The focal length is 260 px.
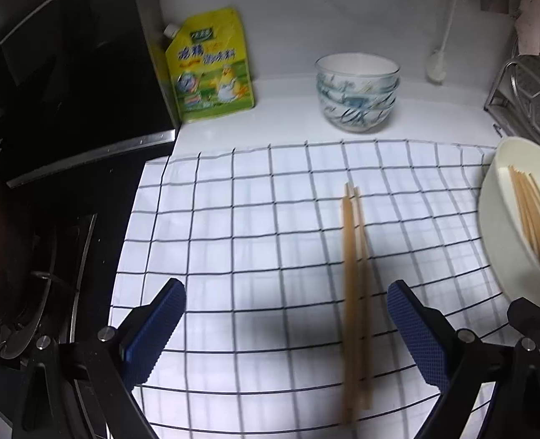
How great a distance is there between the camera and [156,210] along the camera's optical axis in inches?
11.41

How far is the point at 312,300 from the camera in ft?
0.75

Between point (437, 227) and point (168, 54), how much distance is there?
0.45 meters

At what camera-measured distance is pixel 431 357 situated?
0.205 feet

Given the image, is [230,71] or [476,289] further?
[230,71]

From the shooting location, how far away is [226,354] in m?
0.20

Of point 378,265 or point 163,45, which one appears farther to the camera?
point 163,45

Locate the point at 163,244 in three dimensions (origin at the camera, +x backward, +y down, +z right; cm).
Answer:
(-26.5, 2.9, -11.9)

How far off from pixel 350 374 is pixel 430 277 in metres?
0.13

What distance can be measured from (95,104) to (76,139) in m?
0.09

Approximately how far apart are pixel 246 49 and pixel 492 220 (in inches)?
16.71

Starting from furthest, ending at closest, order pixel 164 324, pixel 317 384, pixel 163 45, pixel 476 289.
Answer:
pixel 163 45 → pixel 476 289 → pixel 317 384 → pixel 164 324

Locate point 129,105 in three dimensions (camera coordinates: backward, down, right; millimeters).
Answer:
(-320, -170, -218)

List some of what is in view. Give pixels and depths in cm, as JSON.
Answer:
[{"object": "checked cloth", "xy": [246, 222], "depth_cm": 27.8}]

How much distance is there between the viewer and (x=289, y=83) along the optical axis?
0.39 m

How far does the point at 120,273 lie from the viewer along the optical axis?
24.4 centimetres

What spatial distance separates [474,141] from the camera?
34.4 cm

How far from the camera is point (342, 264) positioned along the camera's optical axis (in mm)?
244
